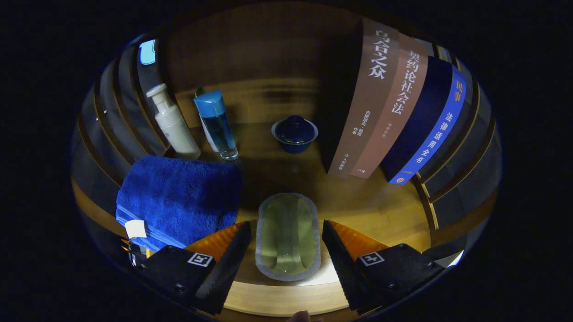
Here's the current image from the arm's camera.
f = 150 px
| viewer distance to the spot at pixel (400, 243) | 144 mm |
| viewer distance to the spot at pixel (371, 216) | 185 mm |
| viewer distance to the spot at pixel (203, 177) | 163 mm |
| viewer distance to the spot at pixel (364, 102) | 128 mm |
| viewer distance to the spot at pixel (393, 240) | 151 mm |
